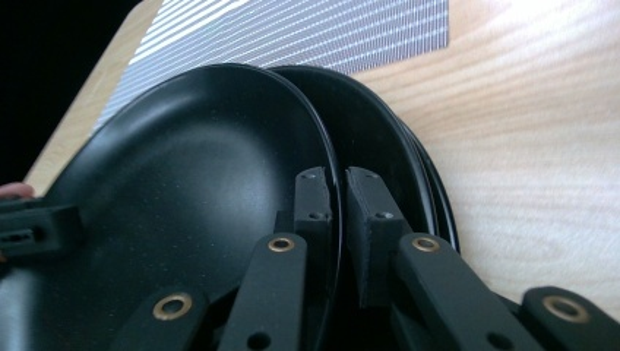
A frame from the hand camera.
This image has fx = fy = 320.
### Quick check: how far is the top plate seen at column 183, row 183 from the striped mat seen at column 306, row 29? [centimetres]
15.2 centimeters

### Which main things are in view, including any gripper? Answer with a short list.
Dark plates, gripper, striped mat, wooden table

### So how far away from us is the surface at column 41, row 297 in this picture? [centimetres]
18.1 centimeters

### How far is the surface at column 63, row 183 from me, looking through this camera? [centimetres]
20.5 centimeters

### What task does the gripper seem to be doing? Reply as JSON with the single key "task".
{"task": "gripping the rim of a plate in a stack, to lift or place it"}

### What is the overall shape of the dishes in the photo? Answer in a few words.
Round

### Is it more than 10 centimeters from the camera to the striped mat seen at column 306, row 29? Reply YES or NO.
YES

